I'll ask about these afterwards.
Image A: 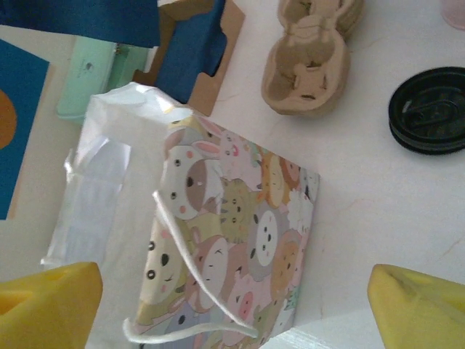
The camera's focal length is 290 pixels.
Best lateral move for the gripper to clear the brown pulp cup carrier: left.
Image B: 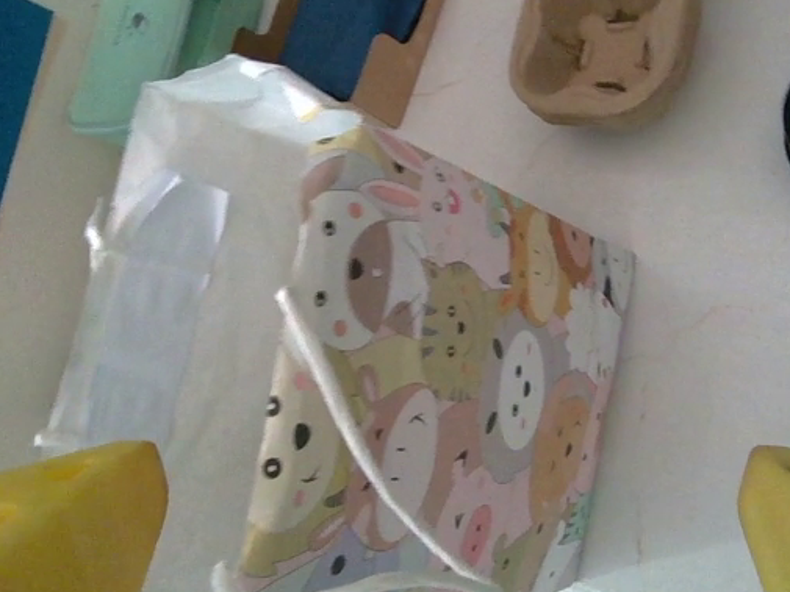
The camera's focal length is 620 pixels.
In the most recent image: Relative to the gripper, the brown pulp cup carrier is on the right.
